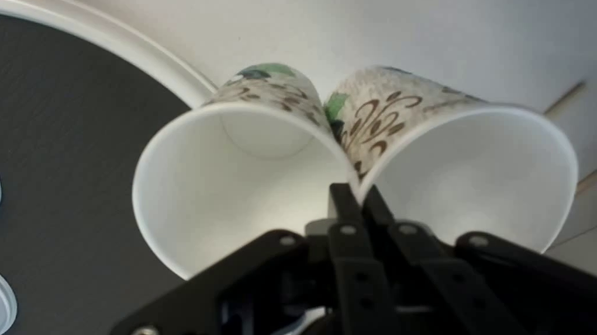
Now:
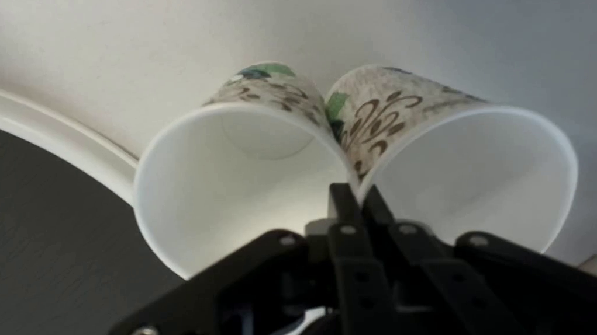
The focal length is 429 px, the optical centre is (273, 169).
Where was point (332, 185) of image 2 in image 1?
moved
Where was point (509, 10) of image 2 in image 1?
out of view
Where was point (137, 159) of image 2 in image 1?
[192, 68]
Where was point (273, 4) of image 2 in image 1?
out of view
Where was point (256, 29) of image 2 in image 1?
out of view
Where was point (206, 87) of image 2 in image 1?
out of view
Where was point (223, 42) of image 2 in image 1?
out of view
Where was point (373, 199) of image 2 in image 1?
on the gripper
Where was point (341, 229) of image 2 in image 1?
on the gripper
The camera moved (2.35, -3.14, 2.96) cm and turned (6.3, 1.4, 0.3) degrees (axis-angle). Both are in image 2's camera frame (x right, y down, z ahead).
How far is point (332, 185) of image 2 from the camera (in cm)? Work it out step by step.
In image 1: it moved, so can't triangulate
Depth by eye ≈ 16.5 cm
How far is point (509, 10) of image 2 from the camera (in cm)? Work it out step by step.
In image 1: out of view, so can't triangulate
Depth by eye ≈ 25.1 cm
